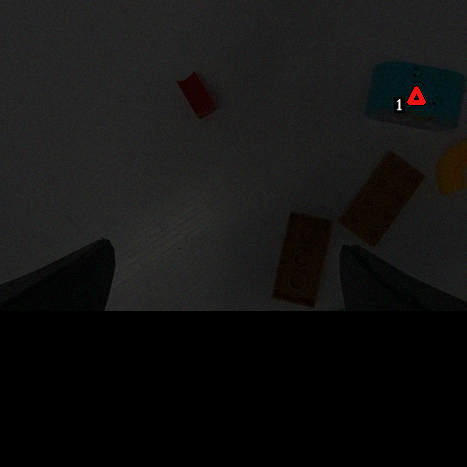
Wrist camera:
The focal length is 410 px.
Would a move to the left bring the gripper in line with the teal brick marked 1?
No

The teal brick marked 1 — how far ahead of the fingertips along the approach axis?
Approximately 141 mm.

